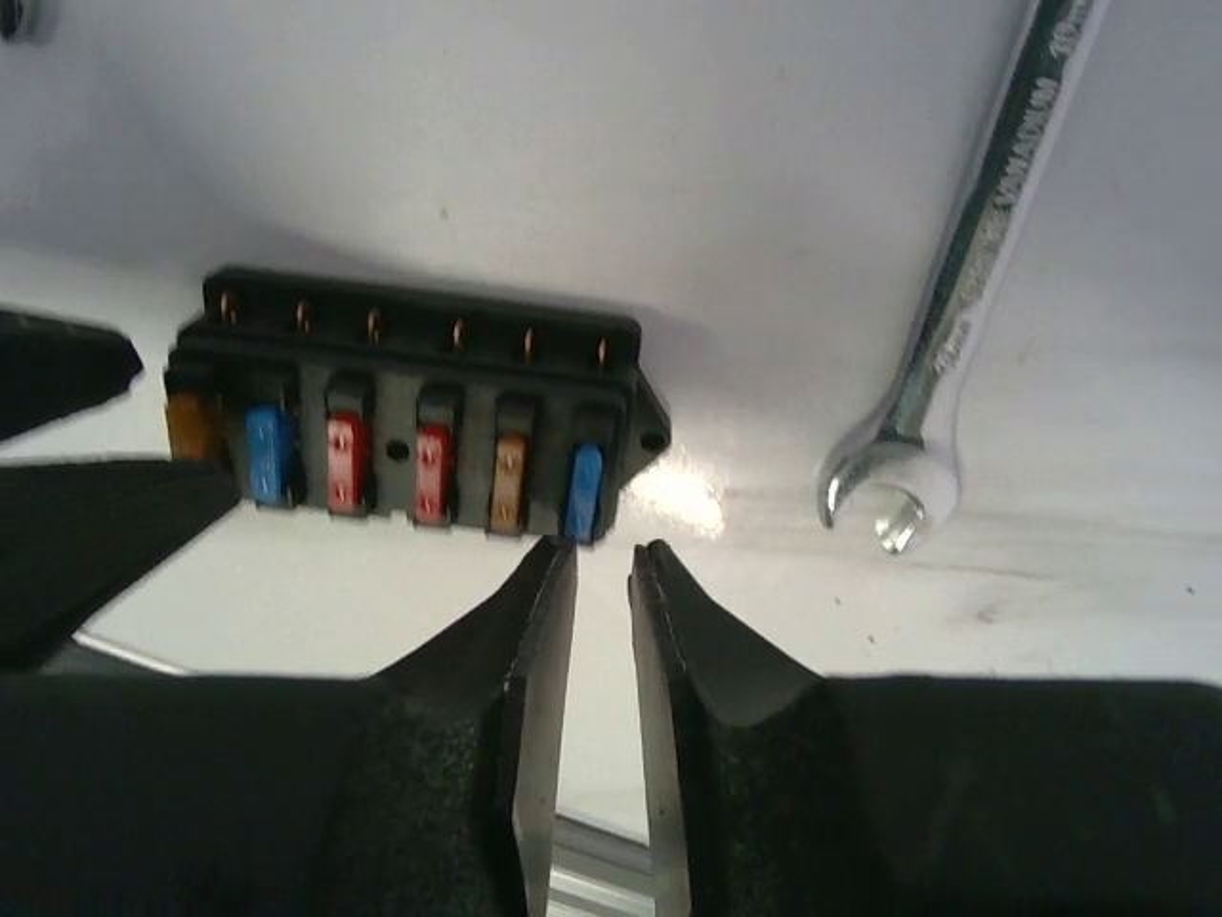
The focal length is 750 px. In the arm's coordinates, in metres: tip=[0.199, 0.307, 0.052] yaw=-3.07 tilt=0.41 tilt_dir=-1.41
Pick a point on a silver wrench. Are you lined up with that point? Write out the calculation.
Silver wrench: at (902, 449)
Spot straight below the gripper: (590, 535)
Error right in the image: about 0.073 m
Error up in the image: about 0.006 m
Image right, in the arm's axes = (cos(yaw), sin(yaw)) = (cos(-3.07), sin(-3.07)) = (-0.997, -0.072)
Image up, in the arm's axes = (-sin(yaw), cos(yaw)) = (0.072, -0.997)
Move = error right * image right + error up * image up = 0.073 * (-0.997, -0.072) + 0.006 * (0.072, -0.997) = (-0.072, -0.011) m
Goal = tip + move = (0.199, 0.307) + (-0.072, -0.011) = (0.127, 0.296) m
Length of the move = sqrt((-0.072)^2 + (-0.011)^2) = 0.073 m
Lined up (within 0.02 m)? 0.073 >= 0.02, so no
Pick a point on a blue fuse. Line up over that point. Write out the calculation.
Blue fuse: at (587, 463)
Spot straight below the gripper: (590, 535)
Error right in the image: about 0.000 m
Error up in the image: about 0.016 m
Image right, in the arm's axes = (cos(yaw), sin(yaw)) = (cos(-3.07), sin(-3.07)) = (-0.997, -0.072)
Image up, in the arm's axes = (-sin(yaw), cos(yaw)) = (0.072, -0.997)
Move = error right * image right + error up * image up = 0.000 * (-0.997, -0.072) + 0.016 * (0.072, -0.997) = (0.001, -0.016) m
Goal = tip + move = (0.199, 0.307) + (0.001, -0.016) = (0.200, 0.291) m
Length of the move = sqrt(0.001^2 + (-0.016)^2) = 0.016 m
Lined up already (within 0.02 m)? 0.016 < 0.02, so yes
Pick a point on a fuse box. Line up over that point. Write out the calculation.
Fuse box: at (443, 409)
Spot straight below the gripper: (590, 535)
Error right in the image: about -0.028 m
Error up in the image: about 0.027 m
Image right, in the arm's axes = (cos(yaw), sin(yaw)) = (cos(-3.07), sin(-3.07)) = (-0.997, -0.072)
Image up, in the arm's axes = (-sin(yaw), cos(yaw)) = (0.072, -0.997)
Move = error right * image right + error up * image up = -0.028 * (-0.997, -0.072) + 0.027 * (0.072, -0.997) = (0.030, -0.025) m
Goal = tip + move = (0.199, 0.307) + (0.030, -0.025) = (0.229, 0.282) m
Length of the move = sqrt(0.030^2 + (-0.025)^2) = 0.039 m
Lined up already (within 0.02 m)? 0.039 >= 0.02, so no
